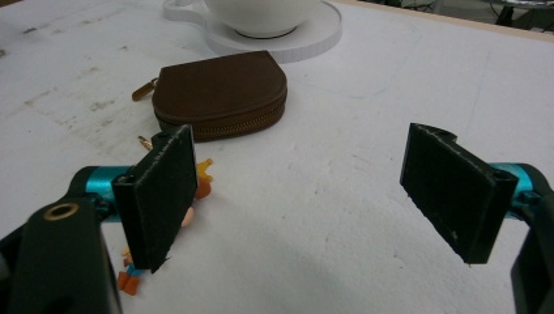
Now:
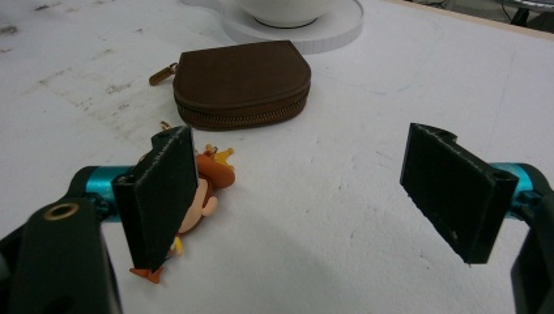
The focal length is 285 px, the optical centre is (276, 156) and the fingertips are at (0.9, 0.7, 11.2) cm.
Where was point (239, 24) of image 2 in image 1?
[221, 36]
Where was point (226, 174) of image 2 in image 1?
[205, 185]
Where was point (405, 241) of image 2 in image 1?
[379, 242]
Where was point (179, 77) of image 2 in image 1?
[158, 92]
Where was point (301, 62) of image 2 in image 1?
[277, 71]
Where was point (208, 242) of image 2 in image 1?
[185, 252]
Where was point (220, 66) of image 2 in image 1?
[198, 79]
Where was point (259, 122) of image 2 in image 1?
[237, 132]
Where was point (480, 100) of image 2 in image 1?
[456, 99]
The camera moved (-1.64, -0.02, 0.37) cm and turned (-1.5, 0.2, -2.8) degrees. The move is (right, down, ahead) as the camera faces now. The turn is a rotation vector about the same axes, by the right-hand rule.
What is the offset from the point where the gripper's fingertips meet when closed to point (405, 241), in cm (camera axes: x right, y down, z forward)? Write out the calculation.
Same point in image 1: (379, 242)
Lens distortion: small
Corrected for the turn = (379, 242) rotated by (1.5, -0.2, 2.8) degrees = (373, 239)
Disparity in x = 373 - 405 = -32 px
Pixels from centre = 373 - 276 = 97 px
Depth = (focal length × move right - pixels from centre × move ahead) / disparity = (285 × (-1.64) - 97 × 0.37) / (-32) = (-467.4 - 35.89) / (-32) = -503.29 / (-32) = 15.7 cm
Right of the camera = (x - centre x) × depth / focal length = (405 - 276) × 15.7 / 285 = 7.1 cm
Down from the camera = (y - centre y) × depth / focal length = (241 - 156) × 15.7 / 285 = 4.7 cm
Offset = (right, down, depth) - fingertips = (7.1, 4.7, 15.7) - (0.9, 0.7, 11.2) = (6.2, 4.0, 4.5) cm
Is that point where the fingertips would close? no
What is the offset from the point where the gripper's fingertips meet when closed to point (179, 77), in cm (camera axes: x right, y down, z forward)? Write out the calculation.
Same point in image 1: (158, 92)
Lens distortion: small
Corrected for the turn = (158, 92) rotated by (1.5, -0.2, 2.8) degrees = (160, 78)
Disparity in x = 160 - 179 = -19 px
Pixels from centre = 160 - 276 = -116 px
Depth = (focal length × move right - pixels from centre × move ahead) / disparity = (285 × (-1.64) - (-116) × 0.37) / (-19) = (-467.4 - (-42.92)) / (-19) = -424.48 / (-19) = 22.3 cm
Right of the camera = (x - centre x) × depth / focal length = (179 - 276) × 22.3 / 285 = -7.6 cm
Down from the camera = (y - centre y) × depth / focal length = (77 - 156) × 22.3 / 285 = -6.2 cm
Offset = (right, down, depth) - fingertips = (-7.6, -6.2, 22.3) - (0.9, 0.7, 11.2) = (-8.5, -6.9, 11.1) cm
Is that point where the fingertips would close? no
